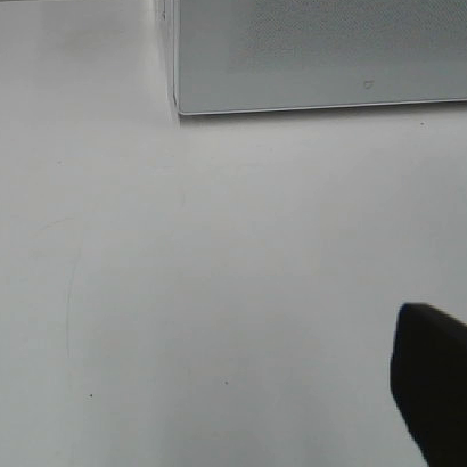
Lining up the fingers on the microwave at (259, 42) means moving them 3.2 inches to the right and 1.8 inches up.
In the gripper's forward direction, the gap from the tips to the microwave at (259, 42) measures 15.9 inches.
